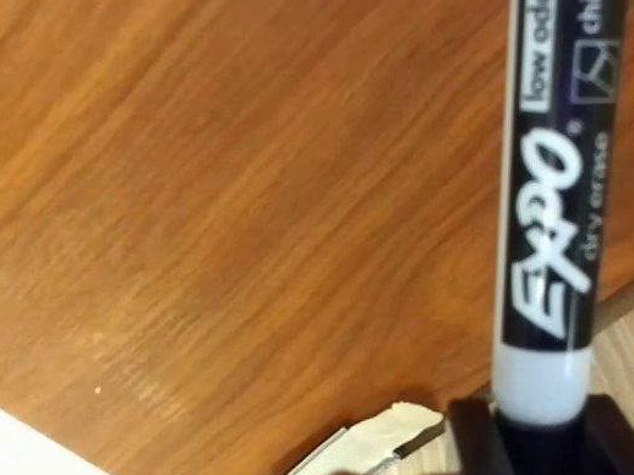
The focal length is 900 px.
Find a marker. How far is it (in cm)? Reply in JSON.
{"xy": [575, 107], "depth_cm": 13.2}
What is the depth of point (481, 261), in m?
0.285
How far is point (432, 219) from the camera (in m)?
0.276
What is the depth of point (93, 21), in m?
0.239
